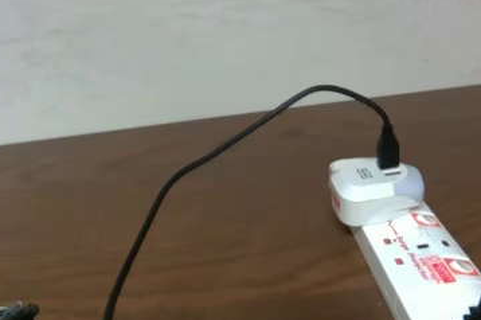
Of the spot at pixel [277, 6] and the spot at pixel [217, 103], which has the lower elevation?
the spot at pixel [217, 103]

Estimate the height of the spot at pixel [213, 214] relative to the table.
0.000 m

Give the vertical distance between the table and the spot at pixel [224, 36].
0.109 m

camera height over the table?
0.245 m

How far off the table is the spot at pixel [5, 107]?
0.056 m

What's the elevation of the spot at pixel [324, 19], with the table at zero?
0.114 m

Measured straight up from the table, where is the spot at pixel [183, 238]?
0.000 m

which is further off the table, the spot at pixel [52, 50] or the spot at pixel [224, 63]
the spot at pixel [52, 50]

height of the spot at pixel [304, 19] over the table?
0.117 m

